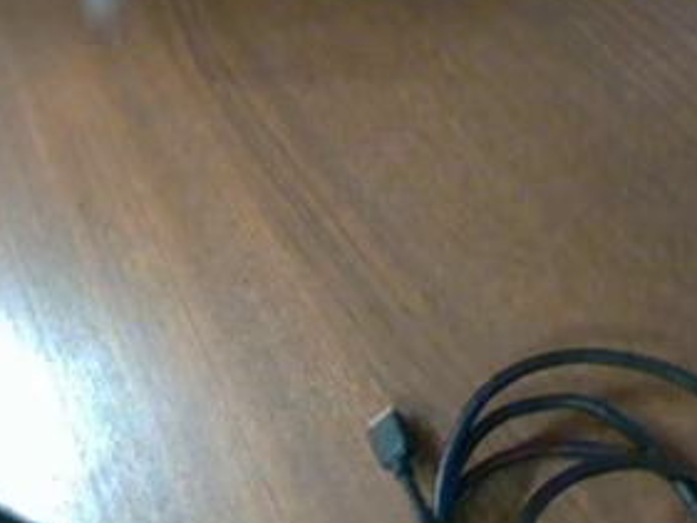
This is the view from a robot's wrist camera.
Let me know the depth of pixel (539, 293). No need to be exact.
34 centimeters

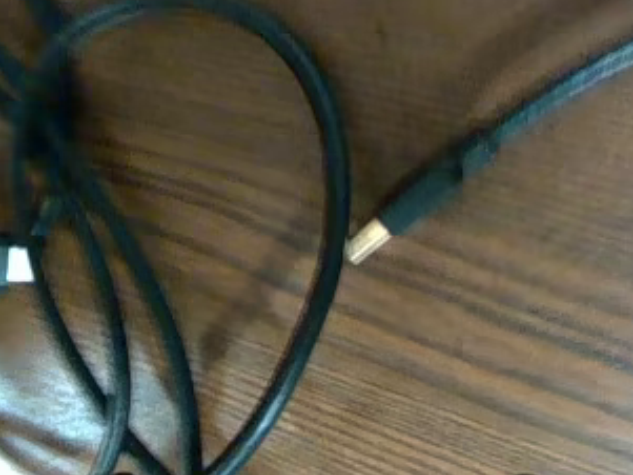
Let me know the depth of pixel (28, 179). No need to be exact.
20 centimeters

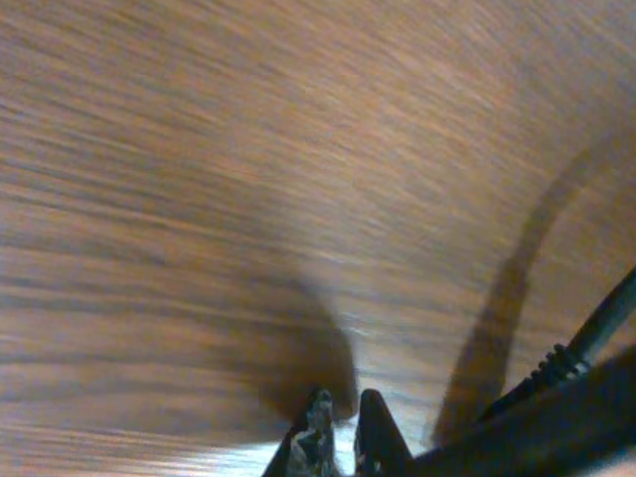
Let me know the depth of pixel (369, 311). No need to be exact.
10 centimeters

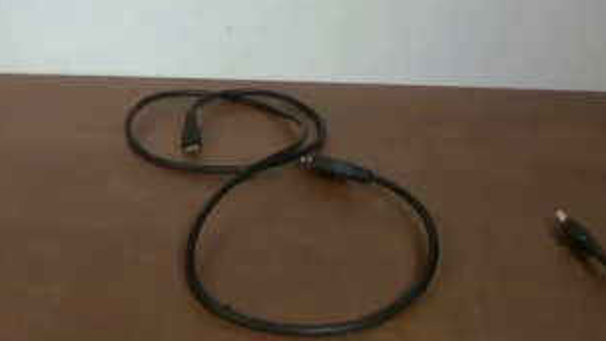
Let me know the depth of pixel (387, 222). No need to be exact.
43 centimeters

